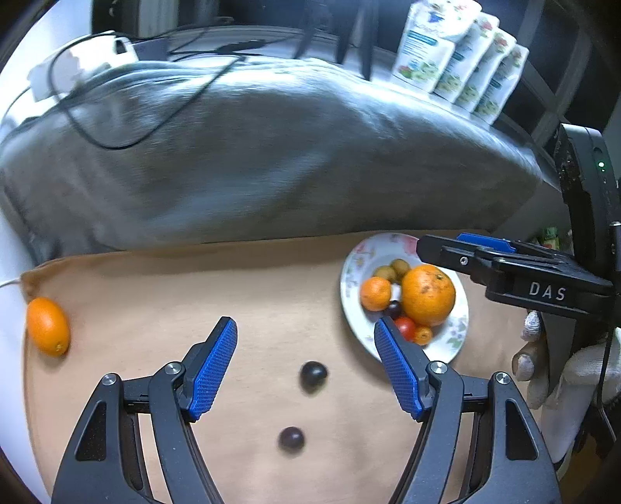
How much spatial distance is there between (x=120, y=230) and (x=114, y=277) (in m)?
0.057

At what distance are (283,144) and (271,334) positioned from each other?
18.0 cm

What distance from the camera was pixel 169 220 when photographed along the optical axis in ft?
0.679

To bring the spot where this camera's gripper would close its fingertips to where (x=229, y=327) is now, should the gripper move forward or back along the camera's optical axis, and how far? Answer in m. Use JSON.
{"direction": "back", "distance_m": 0.027}

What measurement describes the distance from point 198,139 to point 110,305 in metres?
0.209

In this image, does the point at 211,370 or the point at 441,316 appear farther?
the point at 441,316

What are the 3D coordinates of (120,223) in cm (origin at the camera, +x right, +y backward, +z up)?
(-21.3, -20.4, 3.8)

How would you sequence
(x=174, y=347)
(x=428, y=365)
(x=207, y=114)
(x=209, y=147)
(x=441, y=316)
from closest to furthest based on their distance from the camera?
(x=428, y=365), (x=207, y=114), (x=209, y=147), (x=174, y=347), (x=441, y=316)

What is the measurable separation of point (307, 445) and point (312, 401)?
47 mm

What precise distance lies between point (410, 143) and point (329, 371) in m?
0.243

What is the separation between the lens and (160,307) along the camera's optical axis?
21.6 centimetres

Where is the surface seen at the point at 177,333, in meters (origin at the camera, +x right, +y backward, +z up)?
(-0.136, -0.207, -0.078)

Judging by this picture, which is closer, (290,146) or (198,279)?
(290,146)

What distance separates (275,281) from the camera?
0.851 ft

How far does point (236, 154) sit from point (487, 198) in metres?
0.379

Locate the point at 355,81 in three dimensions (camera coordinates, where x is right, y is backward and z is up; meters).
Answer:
(0.040, -0.164, 0.153)

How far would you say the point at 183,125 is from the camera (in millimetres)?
148

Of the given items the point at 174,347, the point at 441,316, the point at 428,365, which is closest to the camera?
the point at 428,365

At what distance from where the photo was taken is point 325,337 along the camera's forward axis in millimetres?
238

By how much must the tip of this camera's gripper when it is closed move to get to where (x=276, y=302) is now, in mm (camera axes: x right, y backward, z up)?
(-35, -116, -14)

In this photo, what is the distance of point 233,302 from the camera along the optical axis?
23.8cm

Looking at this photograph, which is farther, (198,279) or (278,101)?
(198,279)

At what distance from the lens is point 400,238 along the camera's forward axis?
0.988ft

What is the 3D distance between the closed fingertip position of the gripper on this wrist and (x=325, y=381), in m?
0.121

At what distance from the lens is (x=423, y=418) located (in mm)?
57

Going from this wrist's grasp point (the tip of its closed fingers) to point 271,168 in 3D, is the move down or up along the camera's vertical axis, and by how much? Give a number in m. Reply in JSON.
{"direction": "up", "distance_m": 0.112}

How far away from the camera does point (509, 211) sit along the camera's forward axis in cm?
35.1
